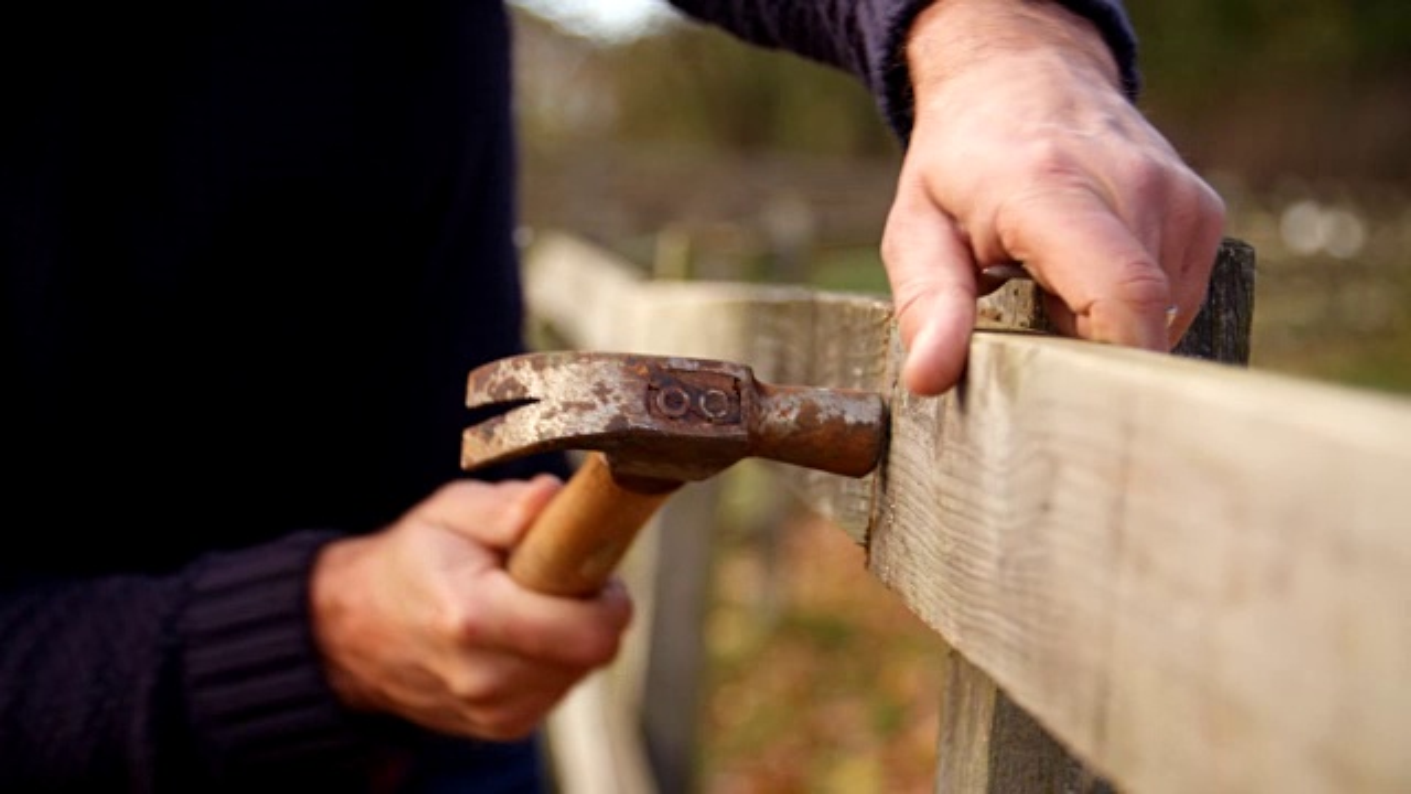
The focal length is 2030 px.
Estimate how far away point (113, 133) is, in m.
0.75
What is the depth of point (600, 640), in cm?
68.9
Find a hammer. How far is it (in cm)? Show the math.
Pixel: (647, 444)
Edge pixels: (461, 466), (885, 409)
Span in pixels = √((885 - 461)² + (466 - 409)²) = 428 px
True span ≈ 11.4 cm
Distance = focal length × true span / span in pixels = 2030 × 11.4 / 428 = 54.1 cm
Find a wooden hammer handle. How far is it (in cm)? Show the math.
Pixel: (583, 532)
Edge pixels: (525, 585), (664, 481)
Span in pixels = √((664 - 525)² + (585 - 481)²) = 174 px
True span ≈ 5.5 cm
Distance = focal length × true span / span in pixels = 2030 × 5.5 / 174 = 64.2 cm
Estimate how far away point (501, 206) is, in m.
0.84
